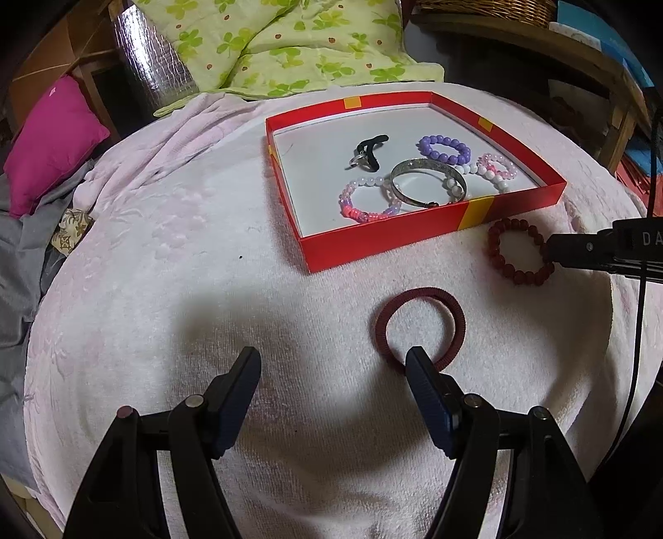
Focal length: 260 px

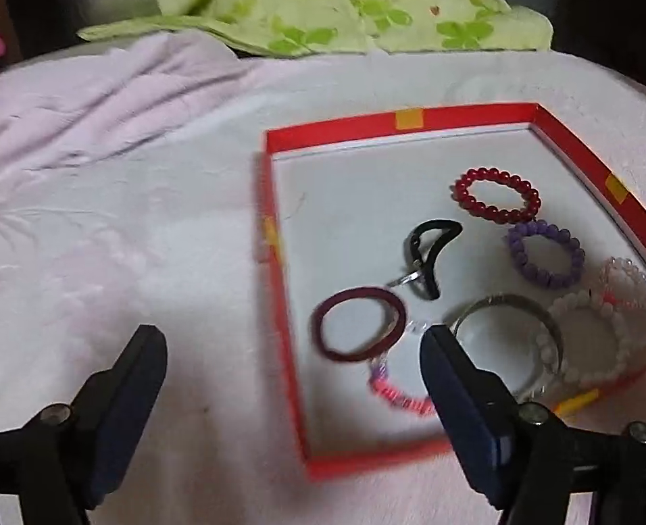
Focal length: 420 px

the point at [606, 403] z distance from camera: 179mm
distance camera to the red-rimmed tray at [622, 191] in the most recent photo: 257mm
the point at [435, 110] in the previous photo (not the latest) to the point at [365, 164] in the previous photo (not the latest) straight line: 221mm
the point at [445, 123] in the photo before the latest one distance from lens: 273mm
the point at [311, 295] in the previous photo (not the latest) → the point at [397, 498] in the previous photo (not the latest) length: 130mm
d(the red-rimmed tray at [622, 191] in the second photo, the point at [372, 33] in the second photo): 471mm
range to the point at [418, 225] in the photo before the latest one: 152mm
